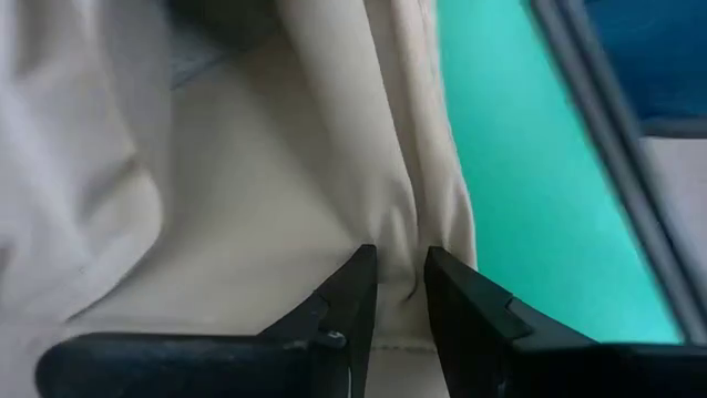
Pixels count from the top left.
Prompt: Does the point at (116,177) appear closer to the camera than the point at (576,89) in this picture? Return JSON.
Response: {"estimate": true}

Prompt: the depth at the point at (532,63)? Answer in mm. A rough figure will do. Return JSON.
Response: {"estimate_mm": 129}

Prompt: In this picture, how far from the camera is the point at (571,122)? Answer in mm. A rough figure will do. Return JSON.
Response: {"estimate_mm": 130}

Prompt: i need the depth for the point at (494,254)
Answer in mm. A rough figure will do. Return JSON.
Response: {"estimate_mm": 119}

